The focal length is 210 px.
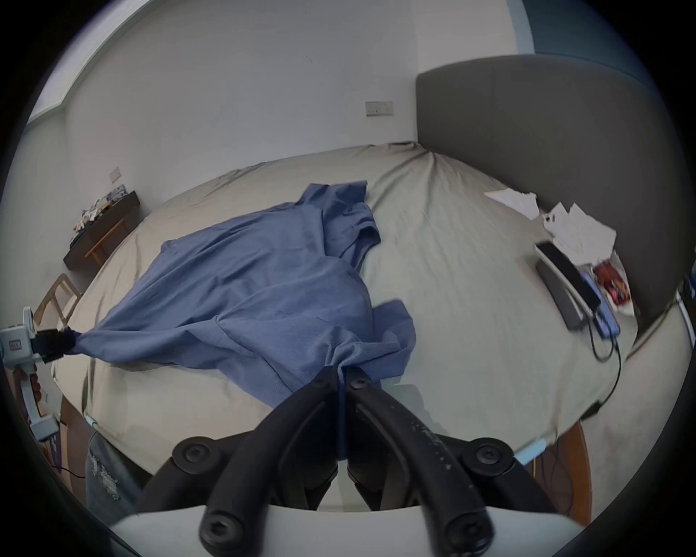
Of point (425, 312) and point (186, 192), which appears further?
point (186, 192)

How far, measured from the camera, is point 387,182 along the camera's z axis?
0.569m

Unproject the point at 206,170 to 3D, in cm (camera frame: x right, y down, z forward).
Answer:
(-99.5, -76.0, 109.5)

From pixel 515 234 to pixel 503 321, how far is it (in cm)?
24.8

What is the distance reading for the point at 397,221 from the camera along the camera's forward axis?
405 millimetres

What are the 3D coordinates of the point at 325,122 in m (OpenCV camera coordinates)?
(-0.142, -0.972, 1.039)

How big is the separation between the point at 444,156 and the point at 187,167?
1647 mm

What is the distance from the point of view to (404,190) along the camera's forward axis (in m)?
0.518

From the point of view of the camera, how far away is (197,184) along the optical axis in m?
1.140

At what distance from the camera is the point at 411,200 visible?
47.1 centimetres

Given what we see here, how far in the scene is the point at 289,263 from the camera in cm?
29.8

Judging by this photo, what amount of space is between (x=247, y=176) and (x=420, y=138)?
1072 millimetres

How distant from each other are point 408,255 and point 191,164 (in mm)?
1594

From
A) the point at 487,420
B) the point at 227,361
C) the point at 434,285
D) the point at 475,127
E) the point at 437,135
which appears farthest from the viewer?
the point at 437,135

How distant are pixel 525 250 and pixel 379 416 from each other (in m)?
0.417

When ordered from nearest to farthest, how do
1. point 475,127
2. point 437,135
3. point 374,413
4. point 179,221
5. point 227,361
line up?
1. point 374,413
2. point 227,361
3. point 475,127
4. point 179,221
5. point 437,135

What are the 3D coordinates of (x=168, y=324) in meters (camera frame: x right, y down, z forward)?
(-0.276, 0.070, 0.232)

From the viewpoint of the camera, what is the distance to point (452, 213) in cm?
41.0

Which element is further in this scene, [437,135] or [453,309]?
[437,135]

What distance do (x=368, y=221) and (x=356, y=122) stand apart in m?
1.109

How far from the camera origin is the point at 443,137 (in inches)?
32.22

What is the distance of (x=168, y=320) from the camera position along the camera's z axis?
239 millimetres

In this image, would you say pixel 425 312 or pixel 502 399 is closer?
pixel 502 399
